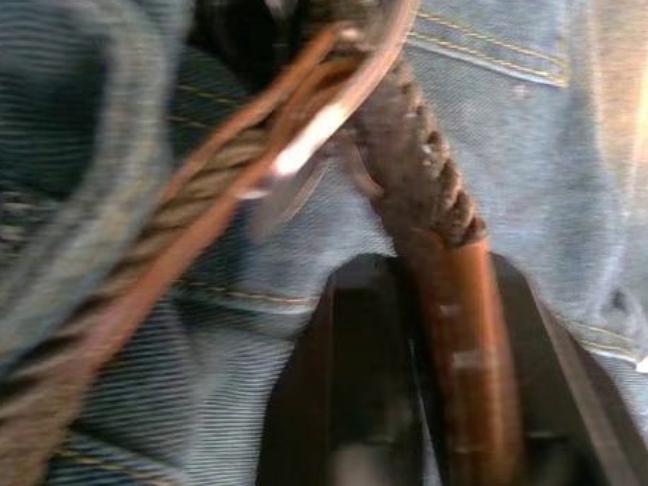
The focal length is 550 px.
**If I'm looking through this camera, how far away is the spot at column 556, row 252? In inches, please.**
8.0 inches.

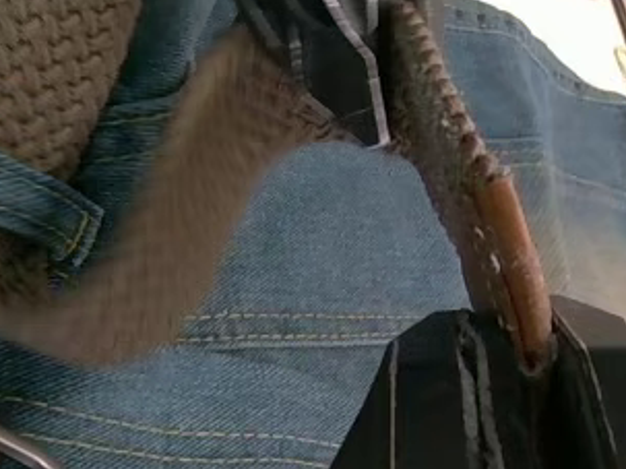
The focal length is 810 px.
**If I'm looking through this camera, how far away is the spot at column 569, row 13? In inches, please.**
20.1 inches.

